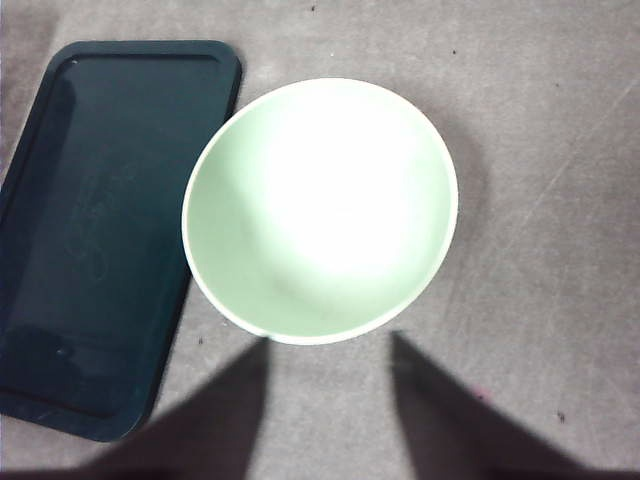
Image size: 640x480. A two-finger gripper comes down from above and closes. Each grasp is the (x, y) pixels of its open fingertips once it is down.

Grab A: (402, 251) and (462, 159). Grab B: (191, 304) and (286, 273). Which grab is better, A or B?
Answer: B

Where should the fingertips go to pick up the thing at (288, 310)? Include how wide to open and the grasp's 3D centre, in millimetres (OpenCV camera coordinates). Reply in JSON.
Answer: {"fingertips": [[365, 197], [499, 190]], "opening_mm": 69, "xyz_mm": [53, -24, 238]}

